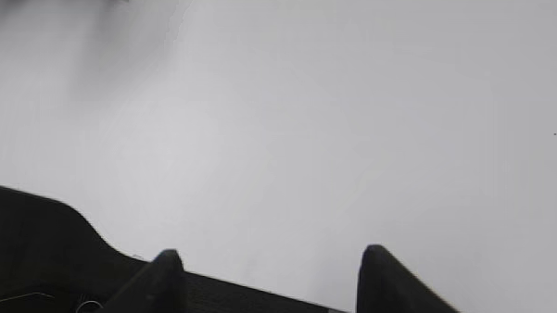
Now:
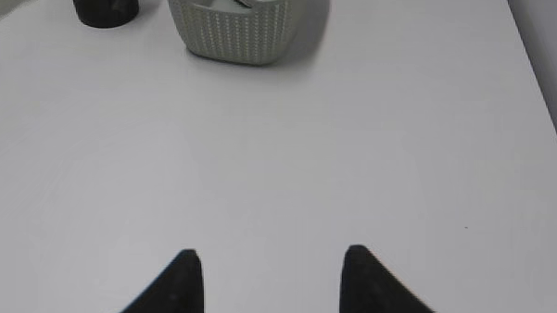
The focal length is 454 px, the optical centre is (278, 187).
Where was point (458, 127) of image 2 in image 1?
out of view
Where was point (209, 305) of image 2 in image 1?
[236, 189]
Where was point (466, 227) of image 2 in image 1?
[553, 132]
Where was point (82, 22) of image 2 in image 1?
out of view
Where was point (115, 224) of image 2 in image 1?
[130, 75]
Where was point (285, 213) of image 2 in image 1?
[335, 87]
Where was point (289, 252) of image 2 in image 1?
[333, 138]
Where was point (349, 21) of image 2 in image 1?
out of view
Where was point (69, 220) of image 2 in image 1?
[76, 63]
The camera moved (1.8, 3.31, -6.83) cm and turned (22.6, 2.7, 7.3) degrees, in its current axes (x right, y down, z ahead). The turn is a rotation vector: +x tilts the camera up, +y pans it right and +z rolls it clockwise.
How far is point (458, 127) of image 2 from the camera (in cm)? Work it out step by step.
Same point in image 1: out of view, so can't triangulate
Depth by eye ≈ 47.7 cm
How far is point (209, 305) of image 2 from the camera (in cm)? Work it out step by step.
Same point in image 1: (236, 189)
Lens distortion: small
Without the rotation = (236, 189) rotated by (-22.6, -2.7, -7.3) degrees = (222, 386)
Parallax in y = 386 − 305 = 81 px
Pixels from centre = 386 − 187 = 199 px
Depth = (focal length × move down − pixels from centre × move ahead) ÷ parallax = (454 × 3.31 − 199 × (-6.83)) ÷ 81 = (1502.74 − (-1359.17)) ÷ 81 = 2861.91 ÷ 81 = 35.3 cm
